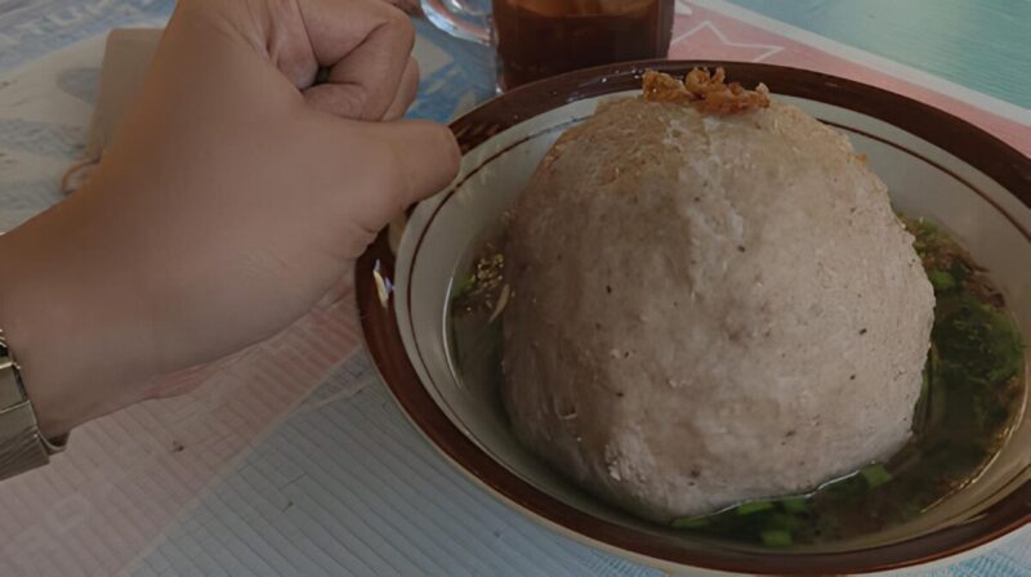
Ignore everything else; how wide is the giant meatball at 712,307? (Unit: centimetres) 11.9 centimetres
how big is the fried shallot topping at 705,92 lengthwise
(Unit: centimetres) 3.7 centimetres
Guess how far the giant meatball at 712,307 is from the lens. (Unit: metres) 0.374 metres
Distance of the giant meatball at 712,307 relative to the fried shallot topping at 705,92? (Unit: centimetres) 7.4 centimetres
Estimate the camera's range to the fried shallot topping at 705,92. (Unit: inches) 16.2 inches
